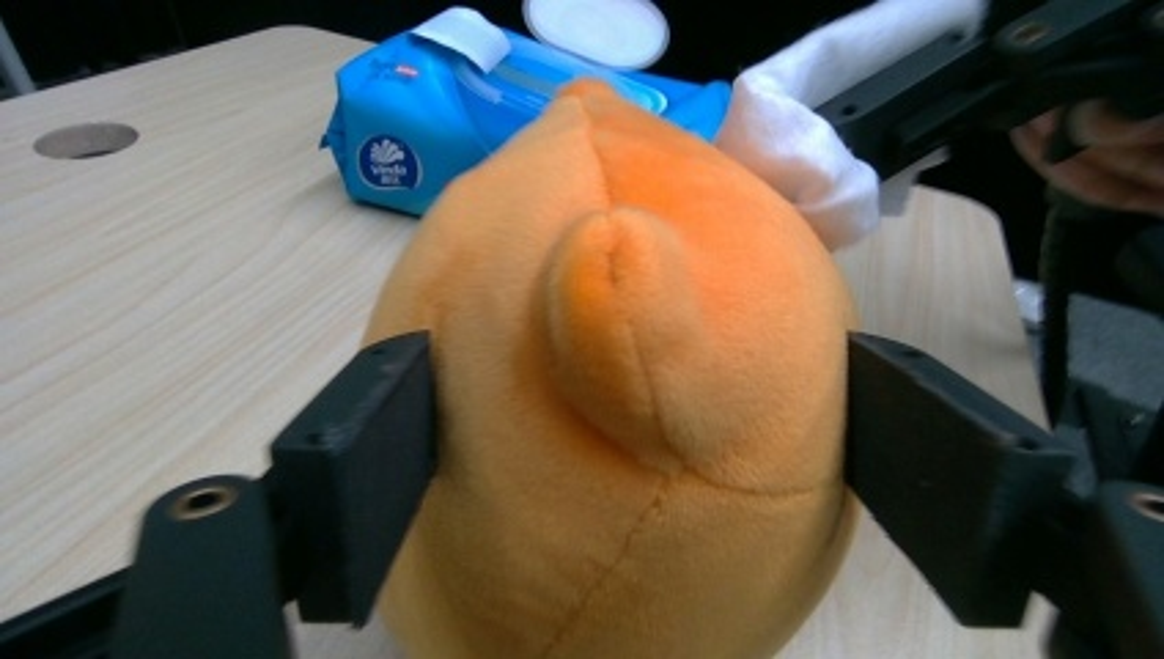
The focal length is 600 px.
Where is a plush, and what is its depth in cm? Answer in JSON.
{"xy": [619, 284], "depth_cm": 7.4}
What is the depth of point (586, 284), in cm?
7.4
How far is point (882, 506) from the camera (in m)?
0.085
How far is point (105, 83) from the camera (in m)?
0.406
